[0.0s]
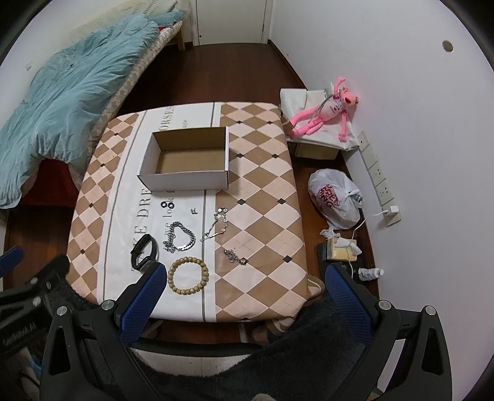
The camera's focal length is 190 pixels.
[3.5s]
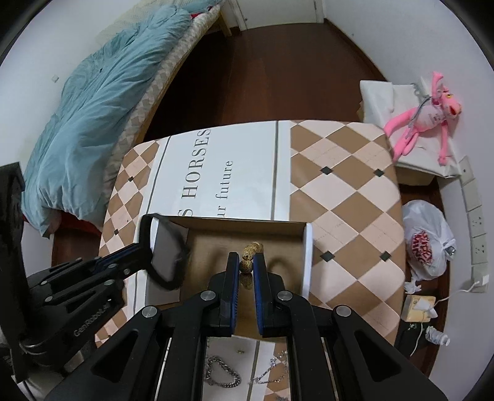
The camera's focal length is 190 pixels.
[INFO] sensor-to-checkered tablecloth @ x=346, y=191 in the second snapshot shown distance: 238mm
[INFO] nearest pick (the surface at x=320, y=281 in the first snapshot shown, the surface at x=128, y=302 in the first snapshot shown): the surface at x=128, y=302 in the first snapshot shown
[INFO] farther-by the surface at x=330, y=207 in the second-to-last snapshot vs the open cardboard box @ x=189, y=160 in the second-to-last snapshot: 319mm
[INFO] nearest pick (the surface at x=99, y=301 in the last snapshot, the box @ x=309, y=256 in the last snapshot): the surface at x=99, y=301 in the last snapshot
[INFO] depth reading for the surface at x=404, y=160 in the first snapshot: 504mm
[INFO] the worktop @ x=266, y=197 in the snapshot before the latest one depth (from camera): 402mm
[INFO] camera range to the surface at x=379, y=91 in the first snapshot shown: 520mm
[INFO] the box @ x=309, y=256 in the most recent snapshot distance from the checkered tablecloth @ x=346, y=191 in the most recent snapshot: 131mm
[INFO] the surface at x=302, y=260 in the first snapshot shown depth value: 354mm
